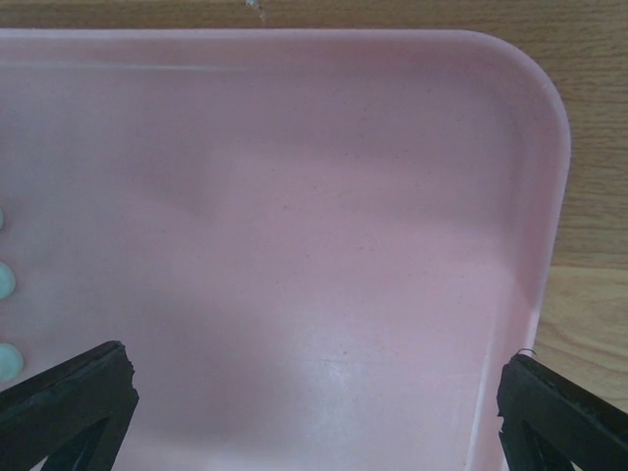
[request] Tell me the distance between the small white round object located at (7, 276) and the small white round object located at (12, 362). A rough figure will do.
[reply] 4 cm
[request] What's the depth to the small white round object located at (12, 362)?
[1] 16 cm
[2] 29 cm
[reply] 1
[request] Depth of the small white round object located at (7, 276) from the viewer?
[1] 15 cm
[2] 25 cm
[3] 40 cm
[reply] 1
